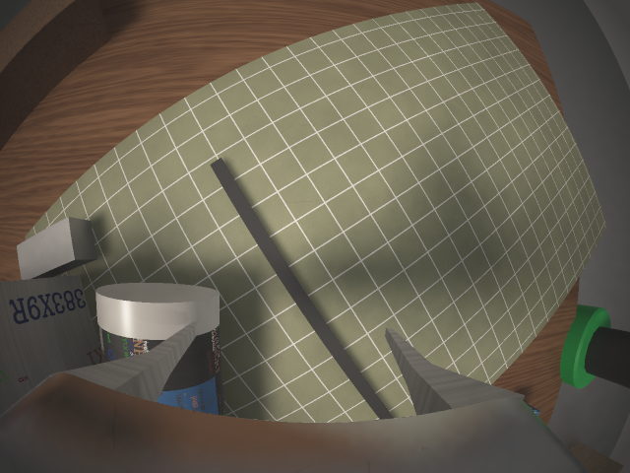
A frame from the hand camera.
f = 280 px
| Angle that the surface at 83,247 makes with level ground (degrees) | 90° |
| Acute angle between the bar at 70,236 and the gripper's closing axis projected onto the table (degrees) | 18° |
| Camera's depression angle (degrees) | 83° |
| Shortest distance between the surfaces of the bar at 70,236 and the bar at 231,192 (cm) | 9.7 centimeters |
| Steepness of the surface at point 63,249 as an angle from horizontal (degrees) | 0° |
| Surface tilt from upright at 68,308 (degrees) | 0° |
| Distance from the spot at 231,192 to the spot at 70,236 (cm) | 10.8 centimeters |
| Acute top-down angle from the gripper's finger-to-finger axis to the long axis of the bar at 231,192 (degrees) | 56° |
